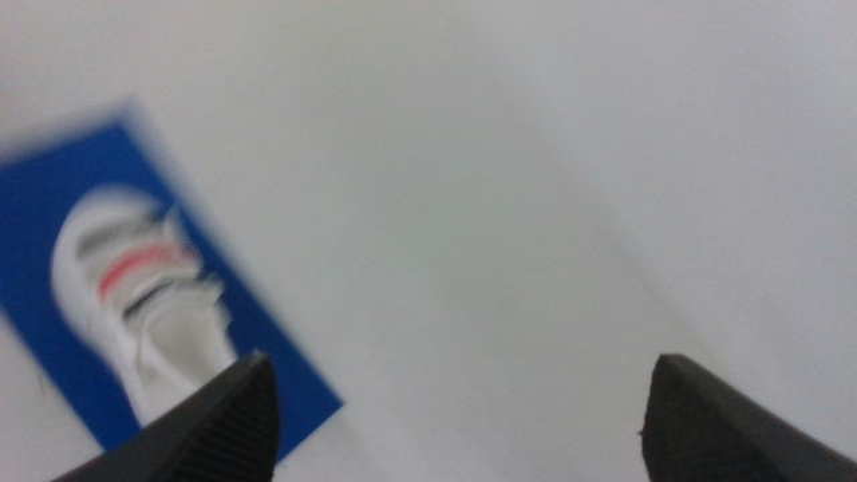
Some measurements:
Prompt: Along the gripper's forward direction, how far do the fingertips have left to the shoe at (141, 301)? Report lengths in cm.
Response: 16.5 cm

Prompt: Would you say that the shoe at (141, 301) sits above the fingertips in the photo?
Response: Yes

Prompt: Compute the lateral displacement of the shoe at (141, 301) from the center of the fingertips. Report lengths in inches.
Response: Left 5.7 in

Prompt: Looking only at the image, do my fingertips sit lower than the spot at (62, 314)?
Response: Yes

